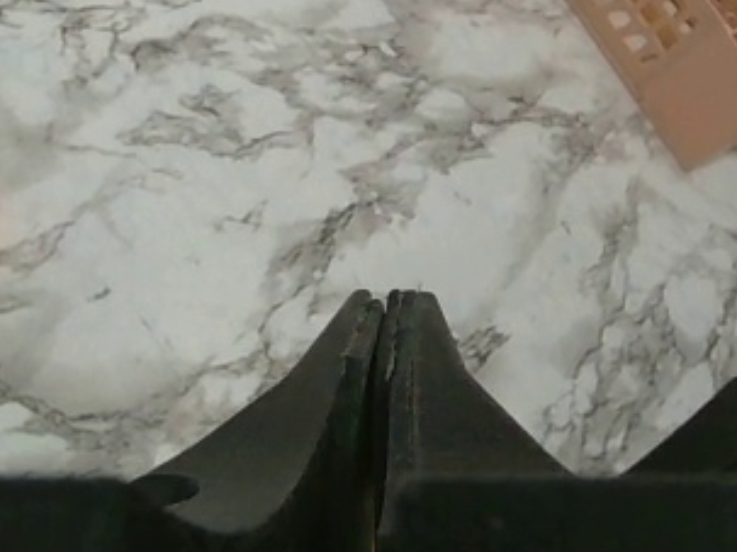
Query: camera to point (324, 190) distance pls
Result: 48.3cm
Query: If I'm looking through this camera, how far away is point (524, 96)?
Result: 61.3cm
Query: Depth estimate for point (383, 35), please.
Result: 56.3cm
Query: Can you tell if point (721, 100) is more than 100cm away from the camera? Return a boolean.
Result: False
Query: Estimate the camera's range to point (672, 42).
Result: 65.6cm
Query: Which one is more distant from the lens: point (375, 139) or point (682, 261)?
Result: Point (682, 261)
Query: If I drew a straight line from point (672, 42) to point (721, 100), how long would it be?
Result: 5.6cm
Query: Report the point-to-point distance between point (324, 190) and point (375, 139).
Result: 5.5cm
